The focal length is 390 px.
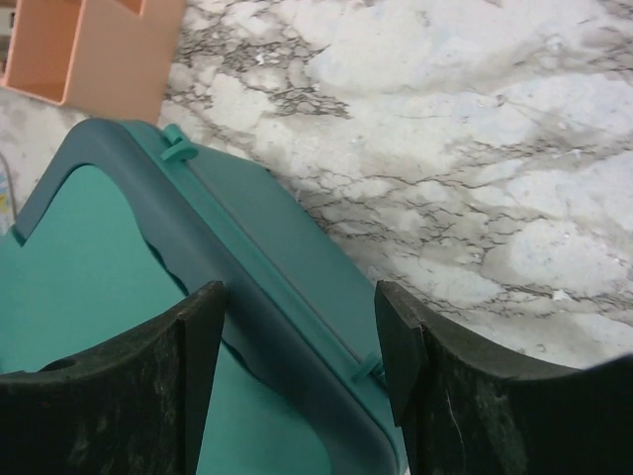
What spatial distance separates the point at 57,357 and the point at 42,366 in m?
0.013

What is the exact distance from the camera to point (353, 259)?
11.58 inches

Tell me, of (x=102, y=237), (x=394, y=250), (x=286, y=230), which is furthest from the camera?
(x=394, y=250)

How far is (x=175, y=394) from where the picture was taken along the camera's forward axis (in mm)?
92

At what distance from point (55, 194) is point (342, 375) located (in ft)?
0.510

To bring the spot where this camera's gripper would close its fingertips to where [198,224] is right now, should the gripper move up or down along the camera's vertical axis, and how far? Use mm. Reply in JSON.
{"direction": "up", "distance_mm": 25}

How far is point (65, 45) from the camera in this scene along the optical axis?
0.304 metres

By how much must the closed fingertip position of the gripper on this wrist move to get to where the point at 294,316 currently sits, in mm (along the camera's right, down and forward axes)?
(-3, 12, 6)

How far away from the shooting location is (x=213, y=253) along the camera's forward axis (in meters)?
0.156

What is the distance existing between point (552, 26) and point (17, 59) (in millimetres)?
372

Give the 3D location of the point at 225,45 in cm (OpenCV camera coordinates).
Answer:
(-7.8, -16.2, 32.2)

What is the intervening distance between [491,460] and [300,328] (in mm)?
97

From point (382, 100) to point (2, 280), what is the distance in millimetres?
256

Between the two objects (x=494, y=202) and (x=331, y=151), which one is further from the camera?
(x=331, y=151)

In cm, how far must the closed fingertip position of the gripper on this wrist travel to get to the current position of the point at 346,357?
3.7

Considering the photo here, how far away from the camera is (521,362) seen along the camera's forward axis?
7.0cm

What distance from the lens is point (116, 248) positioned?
0.170 meters

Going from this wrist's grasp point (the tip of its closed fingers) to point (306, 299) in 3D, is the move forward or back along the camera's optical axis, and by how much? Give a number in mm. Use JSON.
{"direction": "forward", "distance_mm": 23}

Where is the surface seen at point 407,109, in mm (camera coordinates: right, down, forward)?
(64, -92, 276)

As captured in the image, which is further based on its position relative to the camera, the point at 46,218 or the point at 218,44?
the point at 218,44

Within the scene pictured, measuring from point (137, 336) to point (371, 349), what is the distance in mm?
115

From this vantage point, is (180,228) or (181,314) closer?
(181,314)

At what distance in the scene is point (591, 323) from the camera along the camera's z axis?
0.802ft

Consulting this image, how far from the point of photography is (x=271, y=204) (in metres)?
0.248

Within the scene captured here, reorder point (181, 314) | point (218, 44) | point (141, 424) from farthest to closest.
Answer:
point (218, 44), point (181, 314), point (141, 424)

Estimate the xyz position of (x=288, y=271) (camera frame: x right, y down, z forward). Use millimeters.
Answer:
(-14, 15, 181)

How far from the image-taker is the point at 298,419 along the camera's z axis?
145mm
